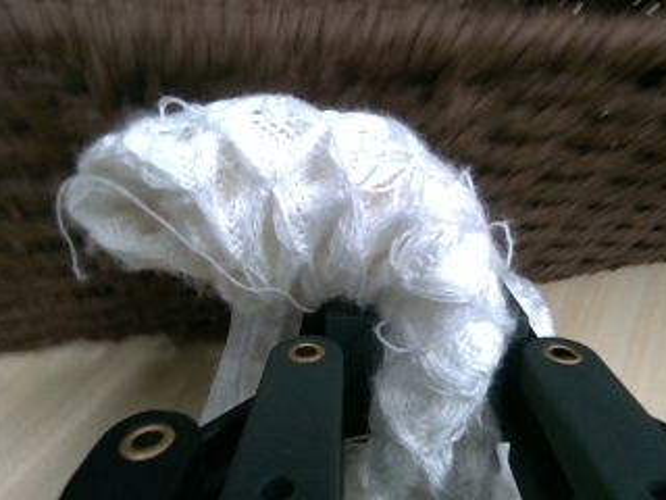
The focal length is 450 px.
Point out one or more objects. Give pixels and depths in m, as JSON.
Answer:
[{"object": "cloth", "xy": [342, 219], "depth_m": 0.068}]

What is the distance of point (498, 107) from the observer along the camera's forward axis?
0.099 meters

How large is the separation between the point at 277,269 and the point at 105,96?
3.4 cm

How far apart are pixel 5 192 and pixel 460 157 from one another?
0.328 ft

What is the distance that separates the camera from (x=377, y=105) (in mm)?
73

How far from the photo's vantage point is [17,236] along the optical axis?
10.9 centimetres

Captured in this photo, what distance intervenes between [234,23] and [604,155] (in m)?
0.110

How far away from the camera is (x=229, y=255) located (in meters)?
0.071

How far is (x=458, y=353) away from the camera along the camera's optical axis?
0.216 ft

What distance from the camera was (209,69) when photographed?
0.063 m

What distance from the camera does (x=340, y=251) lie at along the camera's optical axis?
6.9 centimetres

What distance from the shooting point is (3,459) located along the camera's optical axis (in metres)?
0.142

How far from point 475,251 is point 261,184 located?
3.3cm

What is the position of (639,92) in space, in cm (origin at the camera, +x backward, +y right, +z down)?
(-10.3, 7.4, -3.8)

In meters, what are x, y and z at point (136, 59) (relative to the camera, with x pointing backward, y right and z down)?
(-0.060, -0.025, -0.025)

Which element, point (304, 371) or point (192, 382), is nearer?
point (304, 371)

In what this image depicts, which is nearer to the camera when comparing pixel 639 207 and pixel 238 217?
pixel 238 217

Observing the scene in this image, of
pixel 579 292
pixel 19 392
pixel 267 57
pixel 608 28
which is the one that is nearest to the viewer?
pixel 267 57
